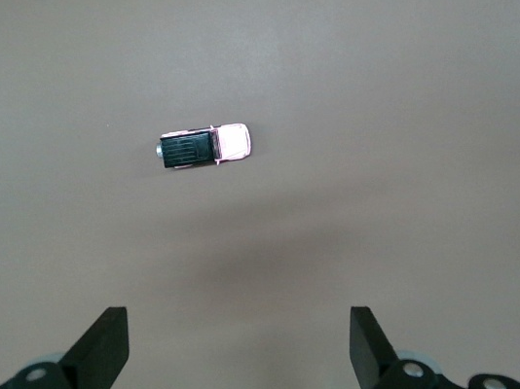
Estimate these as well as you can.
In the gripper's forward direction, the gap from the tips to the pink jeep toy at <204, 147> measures 367 mm.
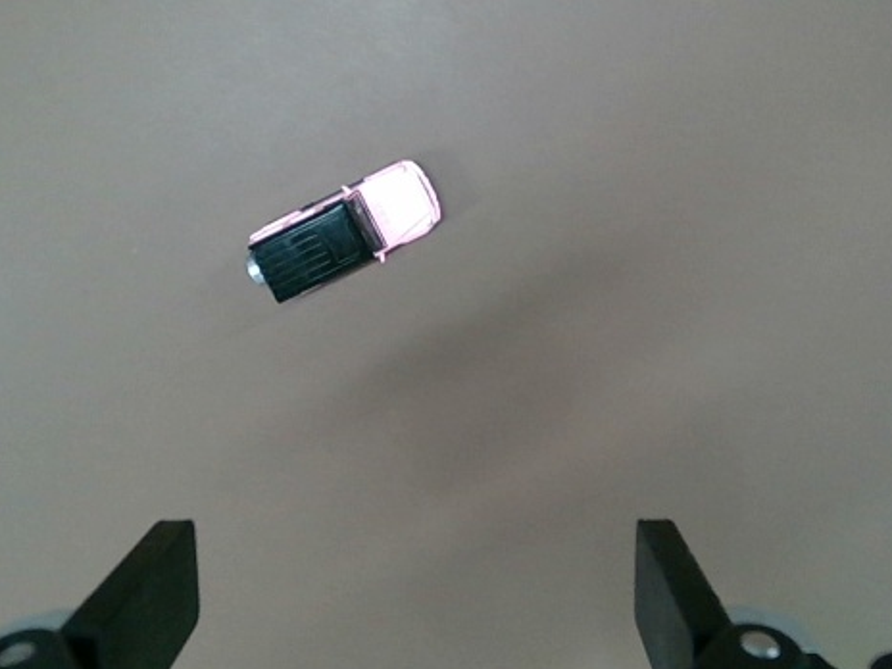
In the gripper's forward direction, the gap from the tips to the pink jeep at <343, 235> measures 323 mm.
